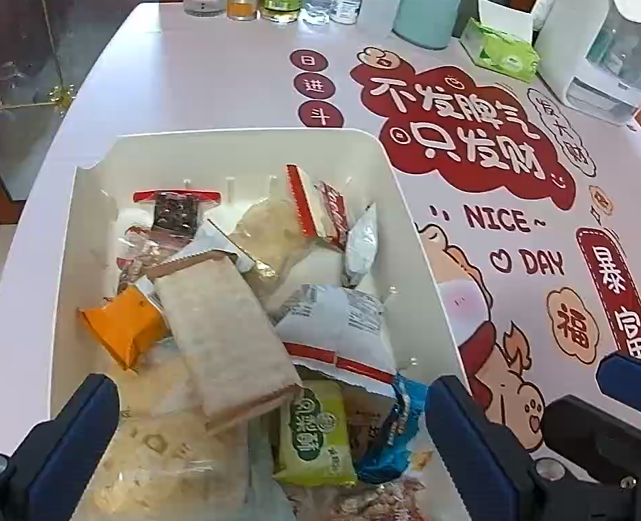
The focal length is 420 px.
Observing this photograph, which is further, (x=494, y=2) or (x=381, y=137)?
(x=494, y=2)

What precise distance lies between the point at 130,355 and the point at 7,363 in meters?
0.128

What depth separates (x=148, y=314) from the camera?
0.252 m

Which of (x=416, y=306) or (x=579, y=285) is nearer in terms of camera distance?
(x=416, y=306)

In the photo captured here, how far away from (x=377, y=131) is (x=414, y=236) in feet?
0.782

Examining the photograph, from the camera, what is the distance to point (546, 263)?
1.414 feet

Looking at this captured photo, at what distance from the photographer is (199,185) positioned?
1.150 ft

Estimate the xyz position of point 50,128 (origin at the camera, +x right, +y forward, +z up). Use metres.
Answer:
(-0.658, 0.849, 0.335)

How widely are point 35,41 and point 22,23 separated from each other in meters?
0.054

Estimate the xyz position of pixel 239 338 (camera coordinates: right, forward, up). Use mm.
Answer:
(-45, 231, -44)

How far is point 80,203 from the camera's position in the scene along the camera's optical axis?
26.5 centimetres

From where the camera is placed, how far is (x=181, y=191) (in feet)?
1.140

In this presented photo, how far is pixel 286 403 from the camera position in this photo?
236 millimetres

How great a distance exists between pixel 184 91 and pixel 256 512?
454 millimetres

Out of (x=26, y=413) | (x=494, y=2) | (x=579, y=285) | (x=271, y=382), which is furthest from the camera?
(x=494, y=2)

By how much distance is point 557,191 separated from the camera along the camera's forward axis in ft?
1.677

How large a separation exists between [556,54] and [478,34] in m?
0.167

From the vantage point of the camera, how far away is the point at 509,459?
77mm

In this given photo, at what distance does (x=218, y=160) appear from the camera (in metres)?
0.334

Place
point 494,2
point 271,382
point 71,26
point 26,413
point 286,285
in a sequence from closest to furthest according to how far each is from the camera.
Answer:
point 271,382, point 26,413, point 286,285, point 71,26, point 494,2

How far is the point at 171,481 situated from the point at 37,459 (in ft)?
0.460

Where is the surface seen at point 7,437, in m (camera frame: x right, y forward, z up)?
(-0.227, 0.226, -0.133)

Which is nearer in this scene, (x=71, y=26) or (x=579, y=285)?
(x=579, y=285)
